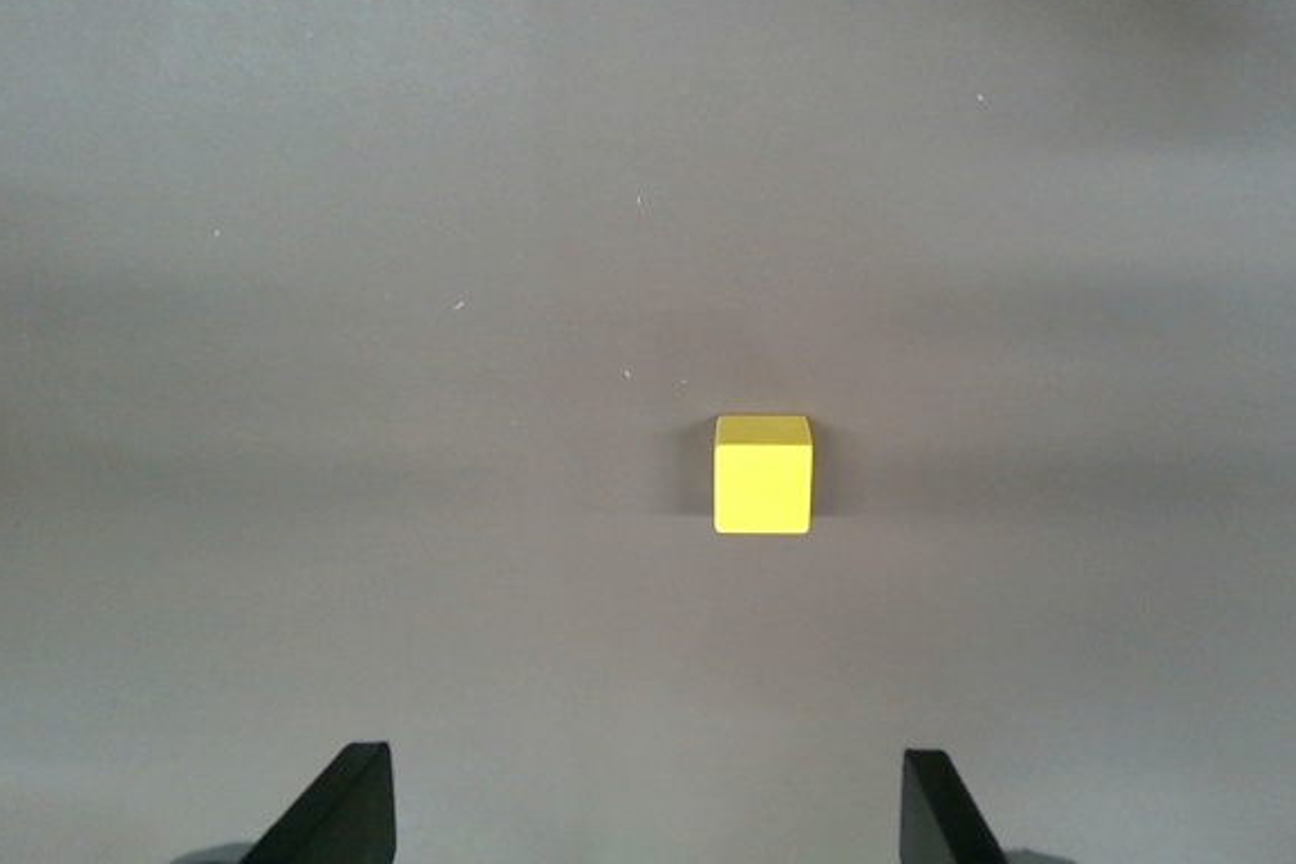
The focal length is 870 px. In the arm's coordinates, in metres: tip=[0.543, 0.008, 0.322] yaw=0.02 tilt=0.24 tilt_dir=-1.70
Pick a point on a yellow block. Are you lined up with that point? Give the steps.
Yellow block: at (759, 451)
Going straight down, the gripper lands at: (706, 359)
Offset right in the image ≈ 0.028 m
Offset up in the image ≈ -0.035 m
Image right, in the arm's axes = (cos(yaw), sin(yaw)) = (cos(0.02), sin(0.02)) = (1.000, 0.020)
Image up, in the arm's axes = (-sin(yaw), cos(yaw)) = (-0.020, 1.000)
Move = offset right · image right + offset up · image up = 0.028 · (1.000, 0.020) + (-0.035) · (-0.020, 1.000) = (0.029, -0.034) m
Target = tip + move = (0.543, 0.008) + (0.029, -0.034) = (0.572, -0.026) m
Length of the move = √(0.029² + (-0.034)²) = 0.045 m
Lined up (within 0.02 m)? 0.045 ≥ 0.02, so no
